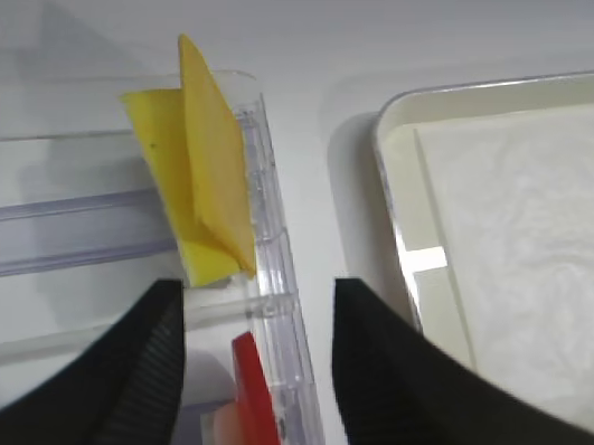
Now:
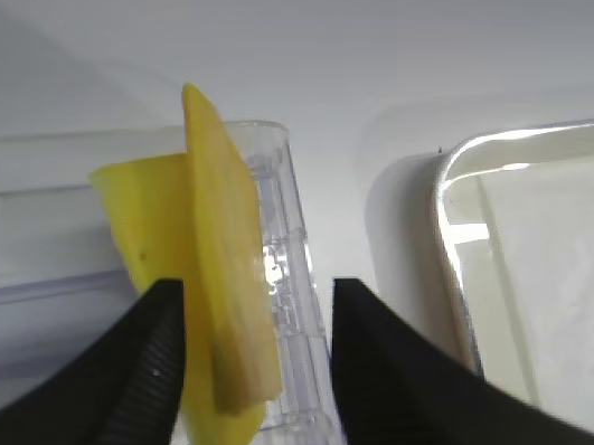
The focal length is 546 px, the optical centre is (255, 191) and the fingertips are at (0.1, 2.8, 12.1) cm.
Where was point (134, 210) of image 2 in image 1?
[147, 115]
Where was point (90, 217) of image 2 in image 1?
[117, 154]
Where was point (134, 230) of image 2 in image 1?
[147, 130]
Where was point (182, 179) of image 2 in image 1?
[179, 105]
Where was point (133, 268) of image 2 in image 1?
[147, 153]
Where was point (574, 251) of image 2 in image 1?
[493, 188]
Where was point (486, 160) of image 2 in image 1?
[415, 112]
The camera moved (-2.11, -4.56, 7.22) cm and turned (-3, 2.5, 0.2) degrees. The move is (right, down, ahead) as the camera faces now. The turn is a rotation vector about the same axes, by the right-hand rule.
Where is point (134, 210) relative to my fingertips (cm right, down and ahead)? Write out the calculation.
Same point in image 1: (147, 115)
Lens distortion: small
Corrected for the turn = (147, 115) rotated by (3, -2.5, -0.2) degrees = (121, 85)
Parallax in y = 85 - 210 = -125 px
Pixels from centre = 85 - 191 = -106 px
Depth = (focal length * move down - pixels from centre * move ahead) / parallax = (546 * (-4.56) - (-106) * 7.22) / (-125) = (-2489.76 - (-765.32)) / (-125) = -1724.44 / (-125) = 13.8 cm
Right of the camera = (x - centre x) * depth / focal length = (134 - 255) * 13.8 / 546 = -3.1 cm
Down from the camera = (y - centre y) * depth / focal length = (210 - 191) * 13.8 / 546 = 0.5 cm
From the fingertips = (right, down, depth) - fingertips = (-3.1, 0.5, 13.8) - (0.1, 2.8, 12.1) = (-3.2, -2.3, 1.7) cm
Would closing now pinch that exact spot? no
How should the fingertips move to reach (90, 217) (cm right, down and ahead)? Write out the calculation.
Same point in image 1: (117, 154)
Lens distortion: small
Corrected for the turn = (117, 154) rotated by (3, -2.5, -0.2) degrees = (90, 125)
Parallax in y = 125 - 217 = -92 px
Pixels from centre = 125 - 191 = -66 px
Depth = (focal length * move down - pixels from centre * move ahead) / parallax = (546 * (-4.56) - (-66) * 7.22) / (-92) = (-2489.76 - (-476.52)) / (-92) = -2013.24 / (-92) = 21.9 cm
Right of the camera = (x - centre x) * depth / focal length = (90 - 255) * 21.9 / 546 = -6.6 cm
Down from the camera = (y - centre y) * depth / focal length = (217 - 191) * 21.9 / 546 = 1.0 cm
From the fingertips = (right, down, depth) - fingertips = (-6.6, 1.0, 21.9) - (0.1, 2.8, 12.1) = (-6.7, -1.8, 9.8) cm
Would closing now pinch that exact spot? no
